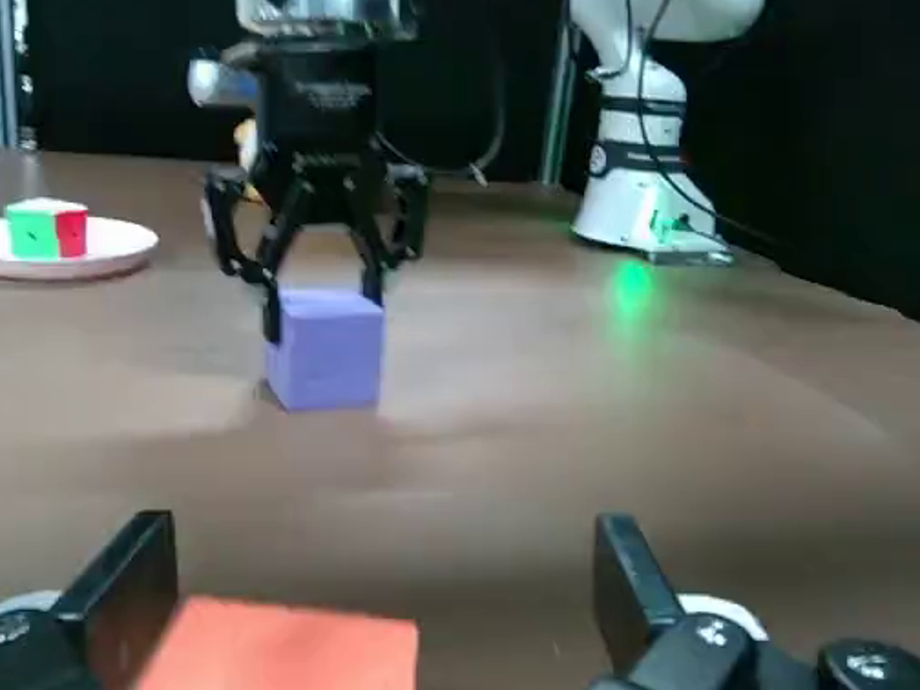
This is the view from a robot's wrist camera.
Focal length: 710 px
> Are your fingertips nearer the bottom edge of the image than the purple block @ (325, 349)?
yes
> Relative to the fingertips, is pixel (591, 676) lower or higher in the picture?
lower
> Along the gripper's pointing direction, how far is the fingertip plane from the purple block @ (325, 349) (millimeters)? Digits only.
259
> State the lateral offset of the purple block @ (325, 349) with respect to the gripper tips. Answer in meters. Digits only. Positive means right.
-0.06
